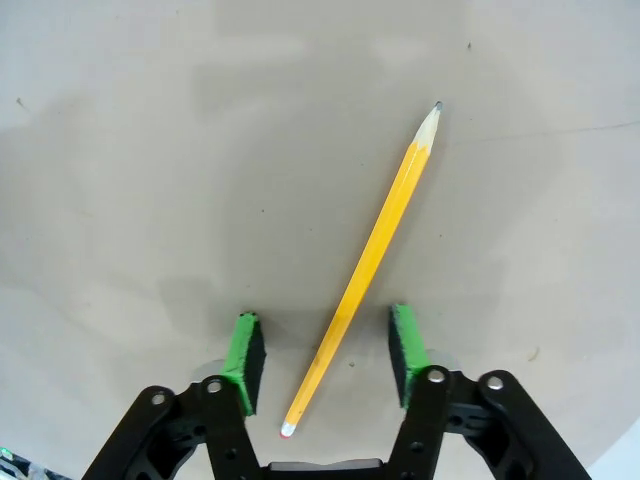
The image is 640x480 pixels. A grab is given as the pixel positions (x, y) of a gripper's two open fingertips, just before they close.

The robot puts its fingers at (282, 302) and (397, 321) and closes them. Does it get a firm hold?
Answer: Yes

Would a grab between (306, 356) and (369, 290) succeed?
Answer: No

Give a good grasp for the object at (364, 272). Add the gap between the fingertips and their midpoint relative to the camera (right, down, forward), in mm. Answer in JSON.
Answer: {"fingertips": [[304, 311], [371, 327]], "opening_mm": 30, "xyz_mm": [8, 30, 148]}

